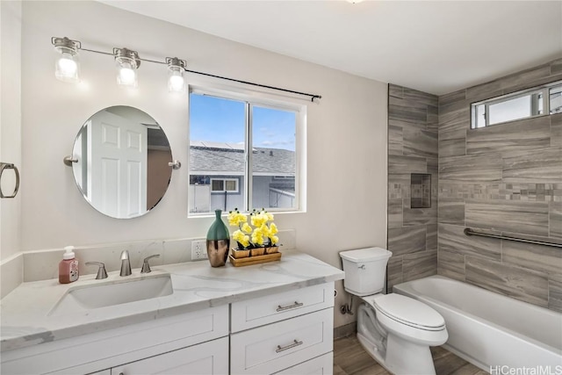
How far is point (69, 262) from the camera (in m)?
1.21
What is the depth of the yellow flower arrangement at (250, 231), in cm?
162.5
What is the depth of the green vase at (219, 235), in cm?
147.4
